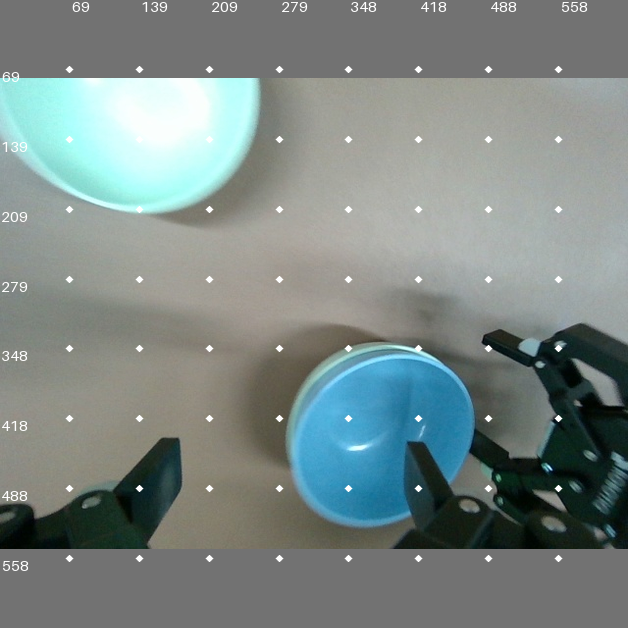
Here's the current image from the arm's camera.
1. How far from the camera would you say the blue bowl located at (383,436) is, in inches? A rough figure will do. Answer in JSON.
{"answer_in": 13}
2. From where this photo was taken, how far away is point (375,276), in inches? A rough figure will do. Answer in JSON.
{"answer_in": 12}
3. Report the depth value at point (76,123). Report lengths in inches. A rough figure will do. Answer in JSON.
{"answer_in": 9}
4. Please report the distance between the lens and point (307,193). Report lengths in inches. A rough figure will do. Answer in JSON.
{"answer_in": 11}
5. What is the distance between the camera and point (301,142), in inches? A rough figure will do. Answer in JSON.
{"answer_in": 11}
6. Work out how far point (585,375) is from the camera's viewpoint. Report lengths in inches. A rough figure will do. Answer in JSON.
{"answer_in": 13}
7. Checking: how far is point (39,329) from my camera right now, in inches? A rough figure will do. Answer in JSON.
{"answer_in": 11}
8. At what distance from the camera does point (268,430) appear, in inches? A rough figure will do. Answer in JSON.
{"answer_in": 13}
